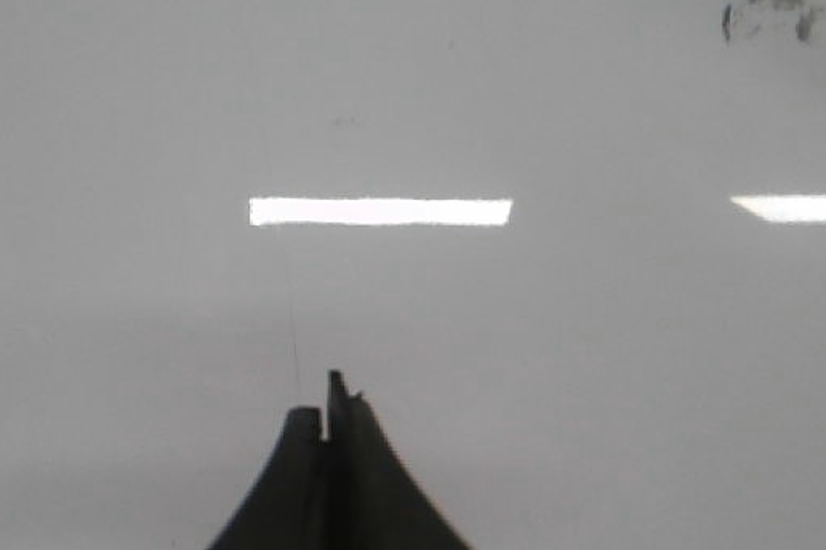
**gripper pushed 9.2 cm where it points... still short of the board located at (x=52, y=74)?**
yep

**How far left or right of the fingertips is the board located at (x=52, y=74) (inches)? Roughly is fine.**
Just about 4 in to the left.

